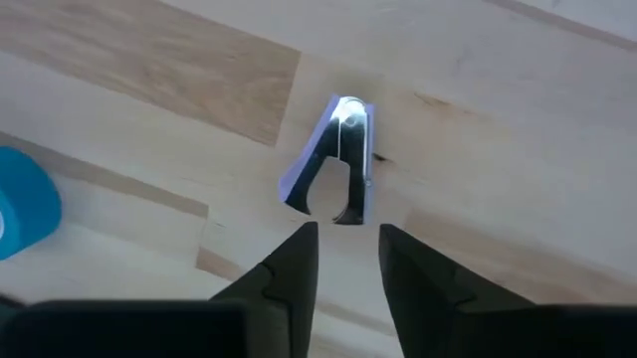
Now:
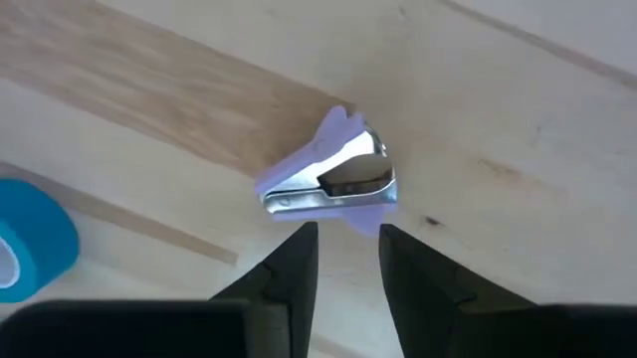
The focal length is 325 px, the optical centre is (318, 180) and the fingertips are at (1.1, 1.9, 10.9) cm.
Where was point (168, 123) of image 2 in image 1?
[140, 81]
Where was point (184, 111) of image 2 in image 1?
[153, 68]
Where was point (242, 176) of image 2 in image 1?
[210, 127]
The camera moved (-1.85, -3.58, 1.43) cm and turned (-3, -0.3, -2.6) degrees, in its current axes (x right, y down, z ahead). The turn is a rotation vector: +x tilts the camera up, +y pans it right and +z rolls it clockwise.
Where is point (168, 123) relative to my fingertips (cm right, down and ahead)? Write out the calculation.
Same point in image 1: (140, 81)
Lens distortion: small
Without the rotation = (140, 81) rotated by (3, 0.3, 2.6) degrees = (144, 54)
Parallax in y = 54 - 123 = -69 px
Pixels from centre = 54 - 180 = -126 px
Depth = (focal length * move down - pixels from centre * move ahead) / parallax = (325 * (-3.58) - (-126) * 1.43) / (-69) = (-1163.5 - (-180.18)) / (-69) = -983.32 / (-69) = 14.3 cm
Right of the camera = (x - centre x) * depth / focal length = (168 - 318) * 14.3 / 325 = -6.6 cm
Down from the camera = (y - centre y) * depth / focal length = (123 - 180) * 14.3 / 325 = -2.5 cm
From the fingertips = (right, down, depth) - fingertips = (-6.6, -2.5, 14.3) - (1.1, 1.9, 10.9) = (-7.7, -4.4, 3.4) cm
Would closing now pinch that exact spot? no
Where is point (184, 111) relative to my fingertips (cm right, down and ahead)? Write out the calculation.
Same point in image 1: (153, 68)
Lens distortion: small
Without the rotation = (153, 68) rotated by (3, 0.3, 2.6) degrees = (158, 41)
Parallax in y = 41 - 111 = -70 px
Pixels from centre = 41 - 180 = -139 px
Depth = (focal length * move down - pixels from centre * move ahead) / parallax = (325 * (-3.58) - (-139) * 1.43) / (-70) = (-1163.5 - (-198.77)) / (-70) = -964.73 / (-70) = 13.8 cm
Right of the camera = (x - centre x) * depth / focal length = (184 - 318) * 13.8 / 325 = -5.7 cm
Down from the camera = (y - centre y) * depth / focal length = (111 - 180) * 13.8 / 325 = -2.9 cm
From the fingertips = (right, down, depth) - fingertips = (-5.7, -2.9, 13.8) - (1.1, 1.9, 10.9) = (-6.8, -4.8, 2.9) cm
Would closing now pinch that exact spot? no
